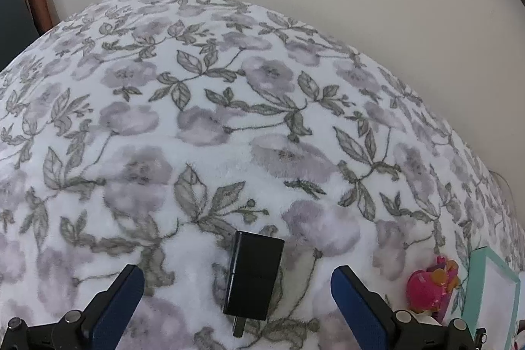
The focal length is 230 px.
The black plug adapter is at a depth of 5.3in.
A grasp on the black plug adapter requires a jaw opening of about 1.1in.
In this image, the depth of the flowered blanket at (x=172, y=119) is roughly 8.2in.
